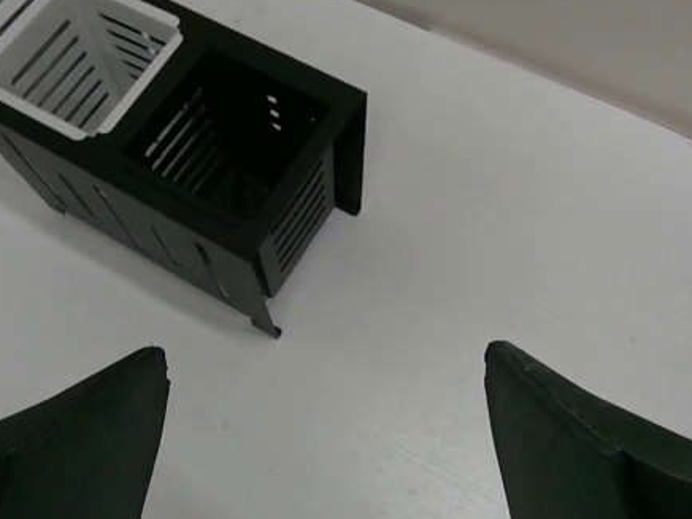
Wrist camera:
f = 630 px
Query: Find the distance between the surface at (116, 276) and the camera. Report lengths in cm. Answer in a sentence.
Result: Looking through the camera, the surface at (116, 276) is about 41.5 cm away.
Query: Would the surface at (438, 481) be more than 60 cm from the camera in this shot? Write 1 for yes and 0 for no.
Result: 0
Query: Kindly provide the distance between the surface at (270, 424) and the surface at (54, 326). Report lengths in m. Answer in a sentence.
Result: The distance separating the surface at (270, 424) and the surface at (54, 326) is roughly 0.155 m.
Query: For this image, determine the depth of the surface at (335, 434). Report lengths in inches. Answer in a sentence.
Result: The range from the camera to the surface at (335, 434) is 14.8 in.
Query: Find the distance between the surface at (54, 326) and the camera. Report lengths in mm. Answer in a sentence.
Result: Measured from the camera, the surface at (54, 326) is 402 mm away.
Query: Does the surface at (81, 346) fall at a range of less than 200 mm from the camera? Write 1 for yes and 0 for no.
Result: 0
